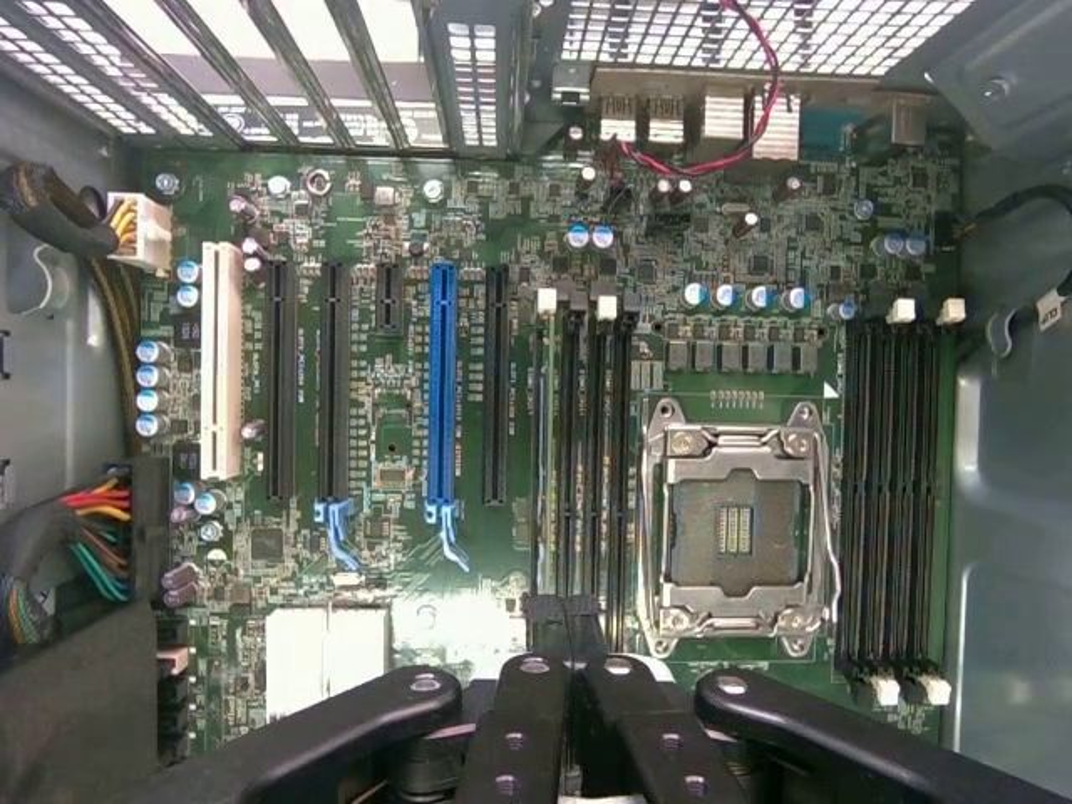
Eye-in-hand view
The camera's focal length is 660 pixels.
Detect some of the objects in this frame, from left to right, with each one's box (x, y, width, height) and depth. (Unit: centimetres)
1. colorful wire bundle: [60, 477, 71, 126], 21.8 cm
2. red cable: [62, 492, 67, 17], 20.7 cm
3. colorful wire bundle: [104, 198, 33, 55], 22.1 cm
4. white power connector: [107, 193, 66, 85], 23.3 cm
5. green motherboard: [141, 139, 819, 613], 25.5 cm
6. black RAM slot: [265, 261, 33, 240], 24.6 cm
7. black RAM slot: [318, 261, 34, 238], 25.3 cm
8. black RAM slot: [375, 263, 29, 74], 24.8 cm
9. blue PCIe slot: [424, 263, 45, 308], 24.8 cm
10. black RAM slot: [482, 266, 29, 240], 25.3 cm
11. black RAM slot: [529, 327, 19, 268], 25.8 cm
12. black RAM slot: [554, 310, 31, 286], 25.8 cm
13. black RAM slot: [581, 317, 32, 279], 25.5 cm
14. black RAM slot: [606, 313, 30, 340], 26.0 cm
15. black RAM slot: [838, 322, 103, 356], 26.4 cm

